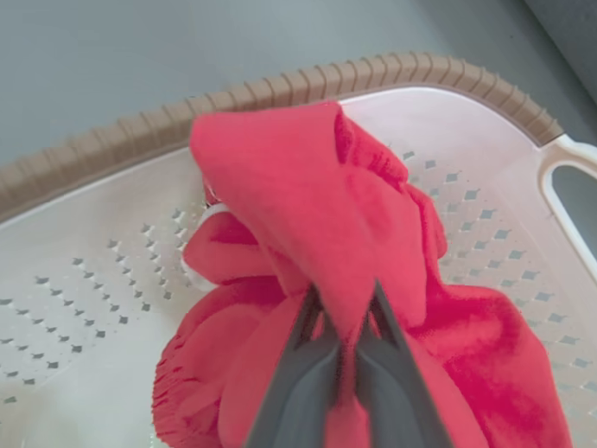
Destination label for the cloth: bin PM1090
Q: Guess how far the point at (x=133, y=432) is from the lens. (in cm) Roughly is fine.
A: In this image, the depth of the point at (x=133, y=432) is roughly 23 centimetres.
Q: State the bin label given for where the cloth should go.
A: The cloth should go to bin PM1090.
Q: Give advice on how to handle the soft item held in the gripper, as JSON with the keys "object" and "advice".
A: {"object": "red cloth", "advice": "Keep a firm pinch on the fabric and lift slowly so it doesn't slip or snag on the basket."}
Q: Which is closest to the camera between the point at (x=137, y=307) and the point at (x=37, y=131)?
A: Comparing how far the point at (x=137, y=307) and the point at (x=37, y=131) are from the camera, the nearer is the point at (x=137, y=307).
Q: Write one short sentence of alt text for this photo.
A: A gripper holds a bright red cloth over a white perforated basket with a brown rim.
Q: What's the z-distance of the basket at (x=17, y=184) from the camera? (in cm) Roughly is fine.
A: The camera sees the basket at (x=17, y=184) at a depth of 12 centimetres.
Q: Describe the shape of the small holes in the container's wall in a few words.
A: Small diamond-like shapes
